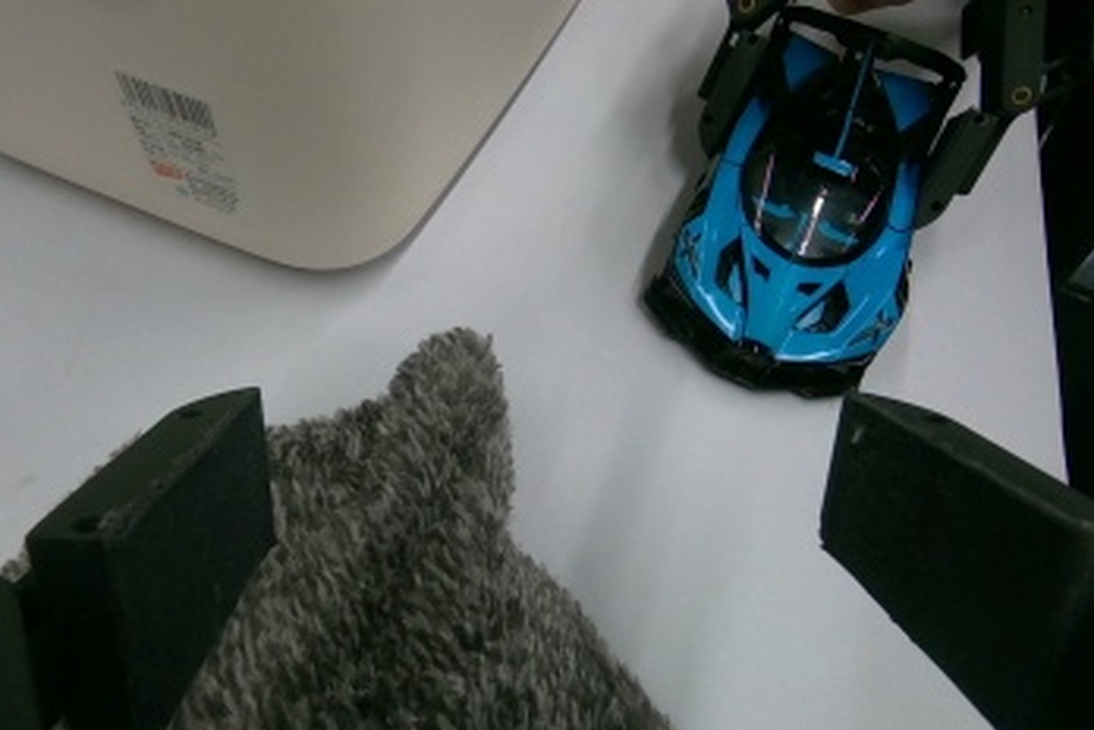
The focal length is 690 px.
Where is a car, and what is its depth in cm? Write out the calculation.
Location: (778, 291)
Opposite edges: (703, 174), (909, 234)
Size in pixels = √((909 − 703)² + (234 − 174)²) = 215 px
True size ≈ 6.3 cm
Depth = focal length × true size ÷ size in pixels = 690 × 6.3 ÷ 215 = 20.2 cm
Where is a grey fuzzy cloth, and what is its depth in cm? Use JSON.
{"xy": [410, 643], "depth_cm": 11.2}
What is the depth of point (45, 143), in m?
0.196
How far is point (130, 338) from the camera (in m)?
0.193
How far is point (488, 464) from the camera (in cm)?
13.8
